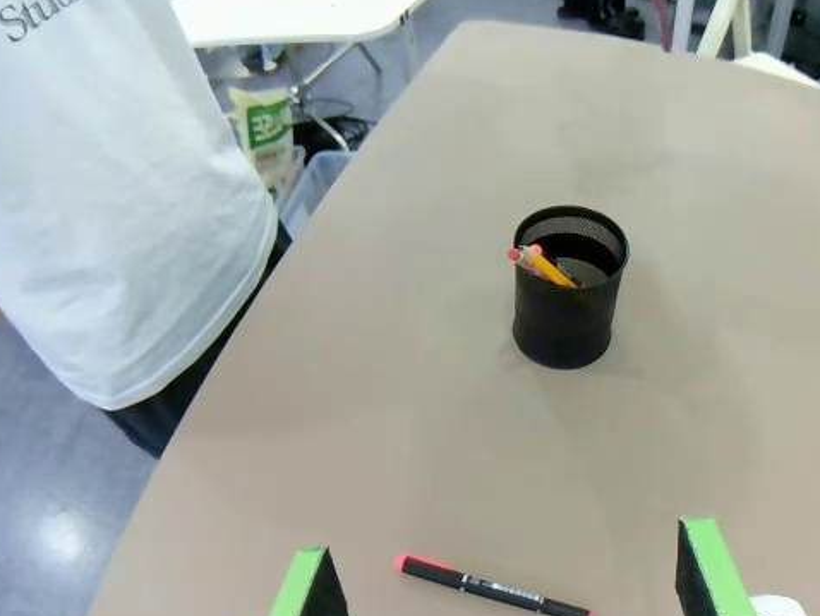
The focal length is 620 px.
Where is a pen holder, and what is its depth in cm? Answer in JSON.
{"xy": [561, 321], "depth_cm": 44.8}
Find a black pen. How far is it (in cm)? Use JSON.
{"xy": [410, 565], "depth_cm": 40.4}
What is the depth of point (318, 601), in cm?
12.6
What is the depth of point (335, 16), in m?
0.876
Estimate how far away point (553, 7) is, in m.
2.791
